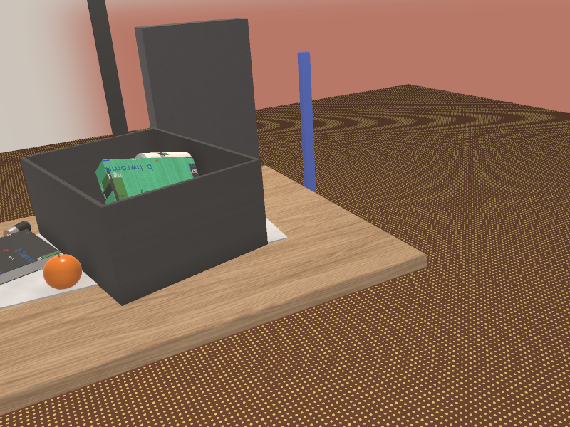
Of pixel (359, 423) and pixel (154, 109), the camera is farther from pixel (154, 109).
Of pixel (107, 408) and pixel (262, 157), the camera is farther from pixel (262, 157).
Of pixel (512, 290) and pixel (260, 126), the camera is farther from pixel (260, 126).
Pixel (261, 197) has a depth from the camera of 1.00 m.
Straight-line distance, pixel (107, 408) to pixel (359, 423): 0.83 m.
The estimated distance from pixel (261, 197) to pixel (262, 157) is 3.38 m.
